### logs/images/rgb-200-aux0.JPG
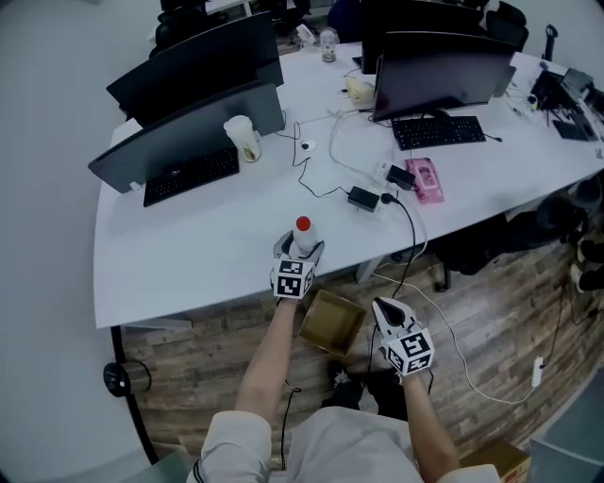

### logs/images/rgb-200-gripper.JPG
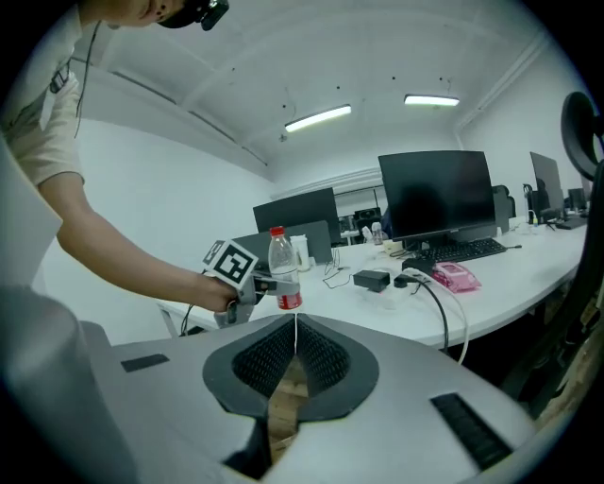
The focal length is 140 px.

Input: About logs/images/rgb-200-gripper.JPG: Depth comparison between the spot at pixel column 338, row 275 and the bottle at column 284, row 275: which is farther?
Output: the spot at pixel column 338, row 275
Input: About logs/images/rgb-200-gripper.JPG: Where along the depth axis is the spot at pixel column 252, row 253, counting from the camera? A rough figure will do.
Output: around 96 cm
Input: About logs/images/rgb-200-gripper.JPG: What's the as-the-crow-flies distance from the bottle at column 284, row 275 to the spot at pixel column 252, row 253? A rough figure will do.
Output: around 71 cm
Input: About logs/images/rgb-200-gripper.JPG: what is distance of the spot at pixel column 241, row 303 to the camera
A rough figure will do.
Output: around 23 cm
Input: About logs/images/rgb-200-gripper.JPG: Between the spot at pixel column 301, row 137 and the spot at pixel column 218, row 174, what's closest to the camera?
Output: the spot at pixel column 218, row 174
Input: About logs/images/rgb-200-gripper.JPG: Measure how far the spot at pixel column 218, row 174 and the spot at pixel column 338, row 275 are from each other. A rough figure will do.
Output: around 250 cm
